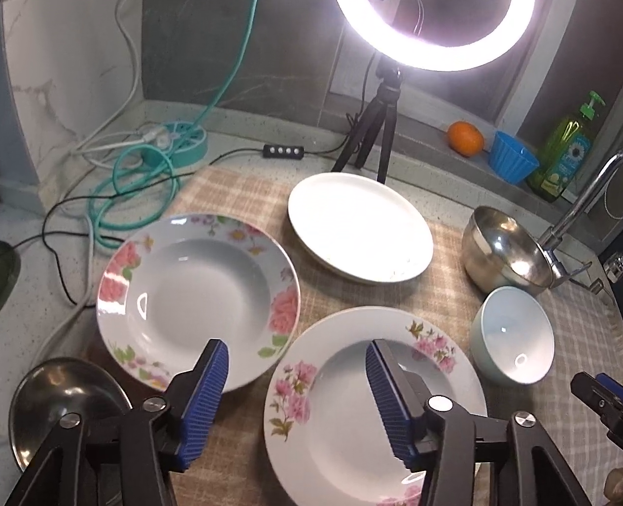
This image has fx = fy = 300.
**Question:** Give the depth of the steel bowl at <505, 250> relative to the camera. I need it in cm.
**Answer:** 37.6

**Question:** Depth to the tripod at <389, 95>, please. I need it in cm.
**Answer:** 36.9

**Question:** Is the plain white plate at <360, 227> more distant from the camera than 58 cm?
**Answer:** Nope.

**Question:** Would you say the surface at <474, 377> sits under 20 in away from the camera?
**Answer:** Yep.

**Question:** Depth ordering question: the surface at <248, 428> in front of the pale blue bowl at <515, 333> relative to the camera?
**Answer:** Yep.

